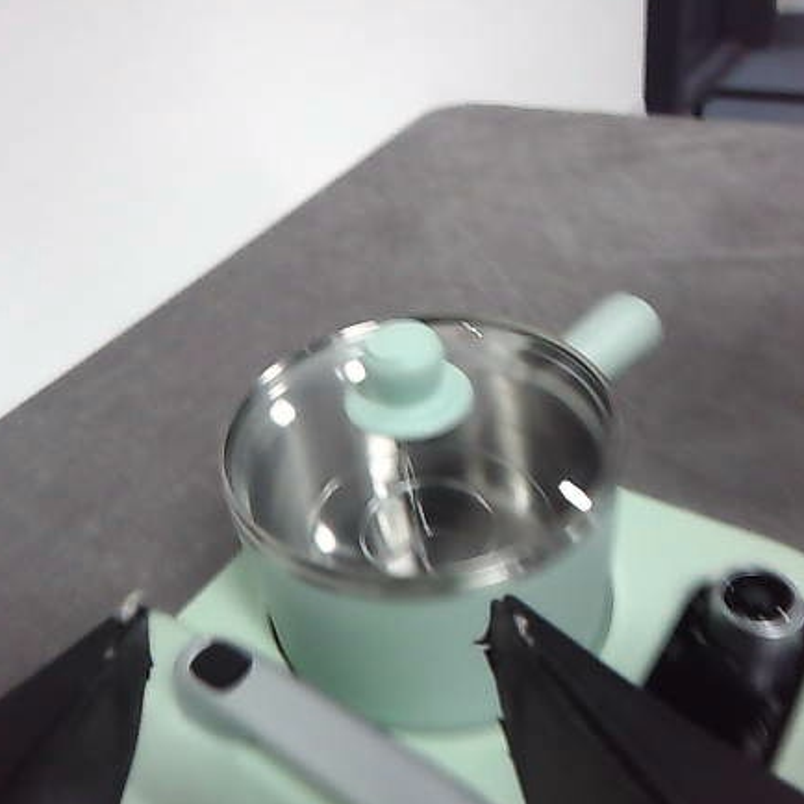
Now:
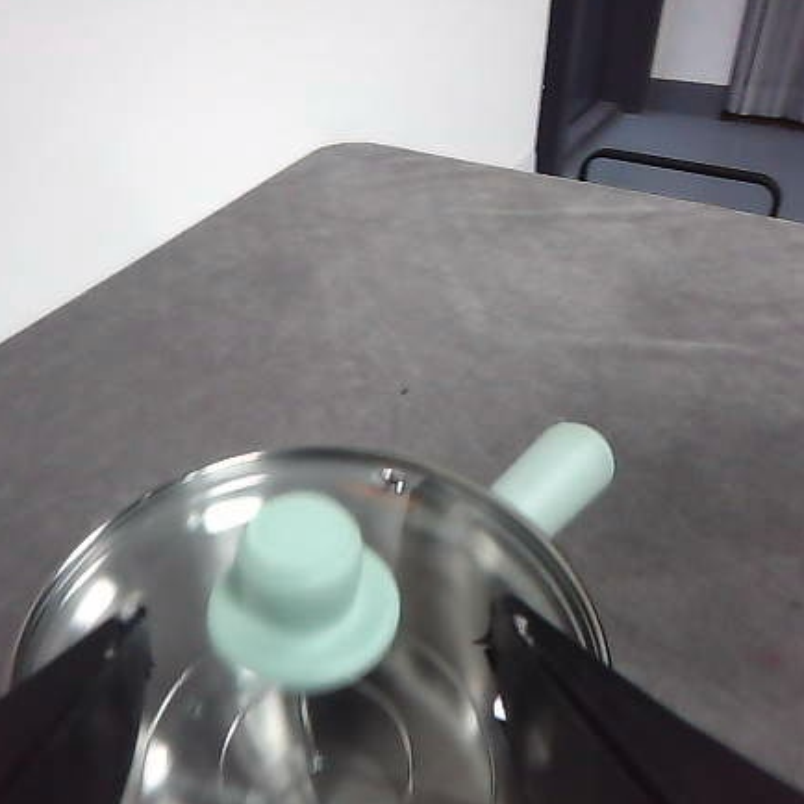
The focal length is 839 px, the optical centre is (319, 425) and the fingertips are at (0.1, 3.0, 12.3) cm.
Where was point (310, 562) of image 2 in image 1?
[407, 353]
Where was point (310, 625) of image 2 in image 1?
[410, 401]
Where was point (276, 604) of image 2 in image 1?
[386, 384]
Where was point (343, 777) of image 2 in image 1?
[445, 542]
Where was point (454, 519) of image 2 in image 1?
[517, 356]
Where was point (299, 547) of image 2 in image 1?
[399, 346]
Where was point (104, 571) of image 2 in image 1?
[283, 396]
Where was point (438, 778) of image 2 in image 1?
[510, 530]
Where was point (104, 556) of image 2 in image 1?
[282, 385]
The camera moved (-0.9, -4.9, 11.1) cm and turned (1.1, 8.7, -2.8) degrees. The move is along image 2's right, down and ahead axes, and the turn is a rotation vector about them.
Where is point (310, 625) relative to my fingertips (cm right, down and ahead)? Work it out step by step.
In image 1: (410, 401)
Lens distortion: small
Without the rotation = (410, 401) rotated by (-1.1, -8.7, 2.8) degrees = (283, 419)
Disparity in y = 419 - 625 = -206 px
Pixels from centre = 419 - 425 = -6 px
Depth = (focal length · move down - pixels from centre · move ahead) / disparity = (839 · (-4.9) - (-6) · 11.1) / (-206) = (-4111.1 - (-66.6)) / (-206) = -4044.5 / (-206) = 19.6 cm
Right of the camera = (x - centre x) · depth / focal length = (310 - 319) · 19.6 / 839 = -0.2 cm
Down from the camera = (y - centre y) · depth / focal length = (625 - 425) · 19.6 / 839 = 4.7 cm
From the fingertips = (right, down, depth) - fingertips = (-0.2, 4.7, 19.6) - (0.1, 3.0, 12.3) = (-0.3, 1.7, 7.3) cm
Between the fingers? no
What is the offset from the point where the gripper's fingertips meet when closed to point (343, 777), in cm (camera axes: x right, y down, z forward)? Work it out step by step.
In image 1: (445, 542)
Lens distortion: small
Without the rotation = (445, 542) rotated by (-1.1, -8.7, 2.8) degrees = (311, 560)
Disparity in y = 560 - 777 = -217 px
Pixels from centre = 560 - 425 = 135 px
Depth = (focal length · move down - pixels from centre · move ahead) / disparity = (839 · (-4.9) - 135 · 11.1) / (-217) = (-4111.1 - 1498.5) / (-217) = -5609.6 / (-217) = 25.9 cm
Right of the camera = (x - centre x) · depth / focal length = (343 - 319) · 25.9 / 839 = 0.7 cm
Down from the camera = (y - centre y) · depth / focal length = (777 - 425) · 25.9 / 839 = 10.9 cm
From the fingertips = (right, down, depth) - fingertips = (0.7, 10.9, 25.9) - (0.1, 3.0, 12.3) = (0.6, 7.9, 13.6) cm
Between the fingers? no
